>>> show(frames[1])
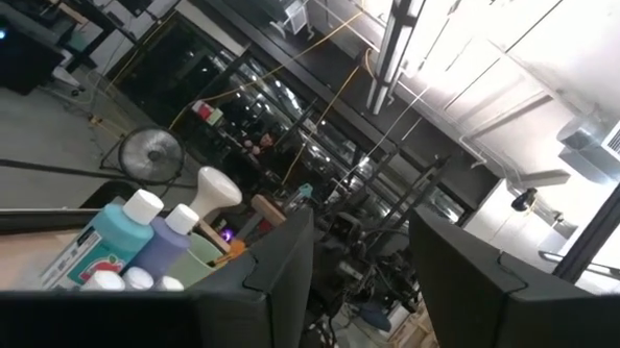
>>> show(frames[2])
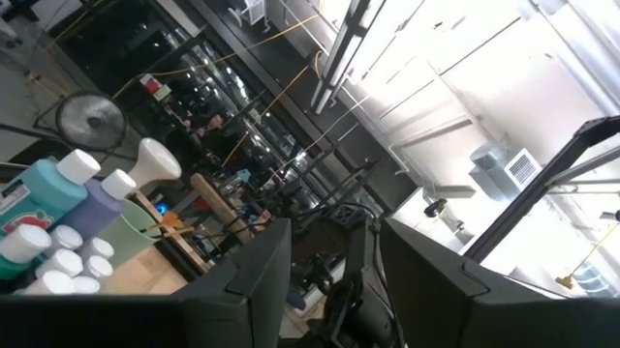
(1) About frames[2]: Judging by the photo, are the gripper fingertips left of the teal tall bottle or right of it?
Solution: Right.
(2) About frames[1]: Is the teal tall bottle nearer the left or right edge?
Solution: Left.
